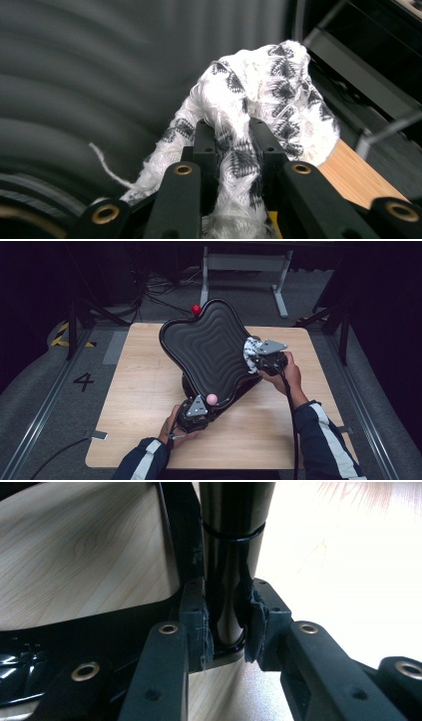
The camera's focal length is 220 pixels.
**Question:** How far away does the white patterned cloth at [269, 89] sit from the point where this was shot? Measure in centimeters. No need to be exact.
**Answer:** About 11 centimetres.

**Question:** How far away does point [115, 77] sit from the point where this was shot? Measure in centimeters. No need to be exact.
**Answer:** About 26 centimetres.

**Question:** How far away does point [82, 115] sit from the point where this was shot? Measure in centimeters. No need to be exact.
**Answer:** About 22 centimetres.

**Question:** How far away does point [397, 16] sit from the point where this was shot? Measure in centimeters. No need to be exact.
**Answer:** About 73 centimetres.

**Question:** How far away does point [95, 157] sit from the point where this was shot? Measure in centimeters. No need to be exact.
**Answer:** About 20 centimetres.

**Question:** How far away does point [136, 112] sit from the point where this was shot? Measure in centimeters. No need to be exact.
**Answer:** About 25 centimetres.

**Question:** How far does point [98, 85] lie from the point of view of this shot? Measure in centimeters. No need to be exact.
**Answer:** The depth is 25 centimetres.

